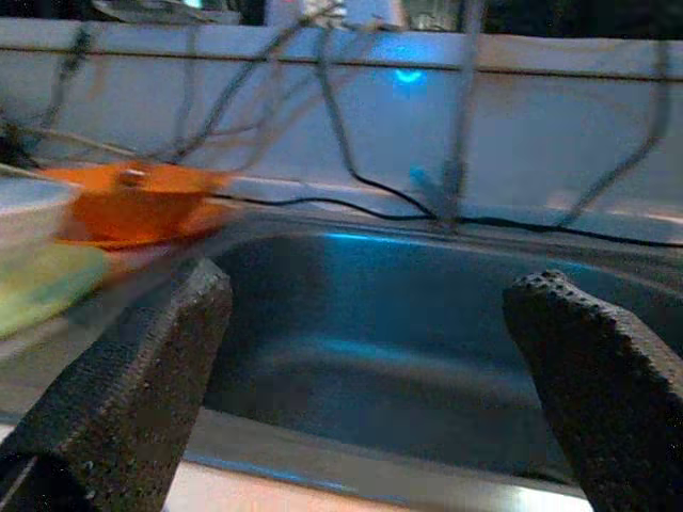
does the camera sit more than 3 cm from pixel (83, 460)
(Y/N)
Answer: Y
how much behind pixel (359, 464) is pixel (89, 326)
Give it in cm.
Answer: approx. 9.6 cm
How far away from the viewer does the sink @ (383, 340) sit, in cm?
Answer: approx. 53.0 cm
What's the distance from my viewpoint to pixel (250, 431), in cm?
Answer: approx. 18.2 cm
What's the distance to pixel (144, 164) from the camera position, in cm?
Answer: approx. 51.7 cm
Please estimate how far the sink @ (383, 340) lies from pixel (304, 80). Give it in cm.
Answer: approx. 34.0 cm
